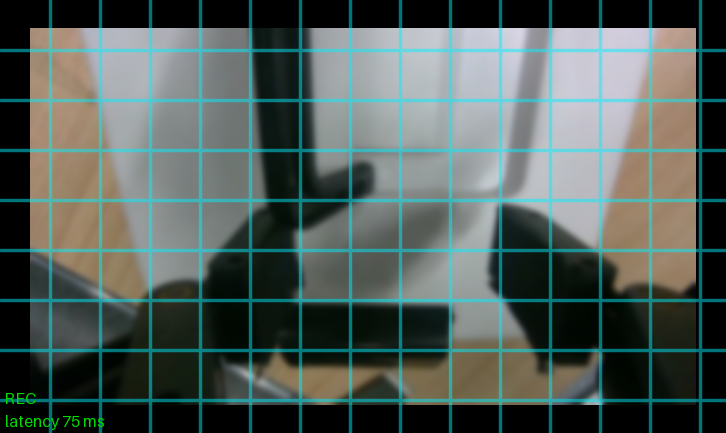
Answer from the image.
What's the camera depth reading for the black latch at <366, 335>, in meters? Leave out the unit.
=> 0.13
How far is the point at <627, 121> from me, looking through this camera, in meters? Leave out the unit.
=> 0.11
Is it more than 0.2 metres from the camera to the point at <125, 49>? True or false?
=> False
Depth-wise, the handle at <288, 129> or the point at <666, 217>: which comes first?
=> handle at <288, 129>
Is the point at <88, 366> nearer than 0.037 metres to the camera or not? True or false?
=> False
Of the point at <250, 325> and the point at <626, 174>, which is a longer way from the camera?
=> point at <626, 174>
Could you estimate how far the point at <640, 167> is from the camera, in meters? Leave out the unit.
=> 0.14
